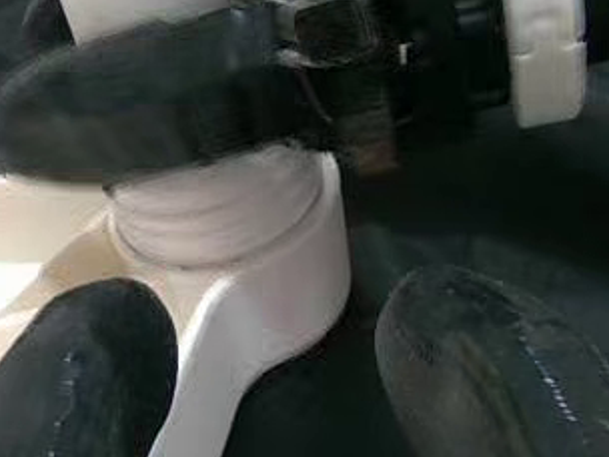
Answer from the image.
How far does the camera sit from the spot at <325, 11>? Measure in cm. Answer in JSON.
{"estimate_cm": 11.6}

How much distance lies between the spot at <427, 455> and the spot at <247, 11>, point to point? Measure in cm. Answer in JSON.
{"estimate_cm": 7.0}

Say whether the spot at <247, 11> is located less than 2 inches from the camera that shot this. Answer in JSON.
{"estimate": false}

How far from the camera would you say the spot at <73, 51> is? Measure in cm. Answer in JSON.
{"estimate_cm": 13.0}

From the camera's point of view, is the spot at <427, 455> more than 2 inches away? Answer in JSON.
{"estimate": true}

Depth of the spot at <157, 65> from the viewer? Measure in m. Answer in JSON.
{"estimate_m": 0.122}

